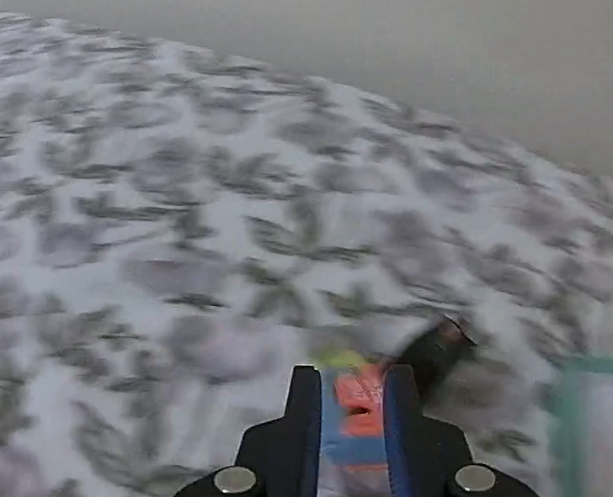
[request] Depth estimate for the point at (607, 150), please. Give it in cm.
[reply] roughly 47.7 cm
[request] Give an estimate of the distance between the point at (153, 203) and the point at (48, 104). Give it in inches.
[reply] roughly 7.8 in
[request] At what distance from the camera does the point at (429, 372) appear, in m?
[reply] roughly 0.264 m
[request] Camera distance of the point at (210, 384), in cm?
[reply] roughly 29.0 cm
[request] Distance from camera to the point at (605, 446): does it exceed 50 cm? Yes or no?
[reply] no
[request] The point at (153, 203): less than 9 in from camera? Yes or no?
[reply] no
